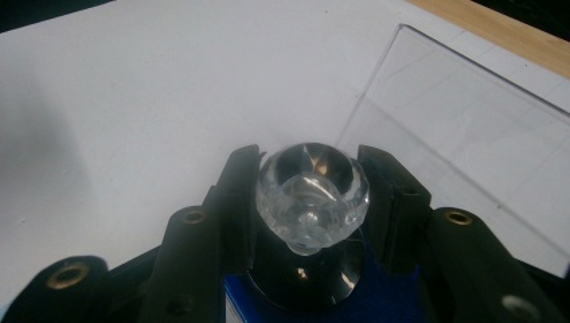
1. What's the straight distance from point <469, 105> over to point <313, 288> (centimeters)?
19.7 cm
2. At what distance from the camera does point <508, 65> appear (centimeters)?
25.0 cm
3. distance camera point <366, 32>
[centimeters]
28.0 cm
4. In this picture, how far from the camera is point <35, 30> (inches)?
11.2 in
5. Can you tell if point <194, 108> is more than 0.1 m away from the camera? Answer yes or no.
yes
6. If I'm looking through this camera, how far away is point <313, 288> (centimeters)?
10.5 cm
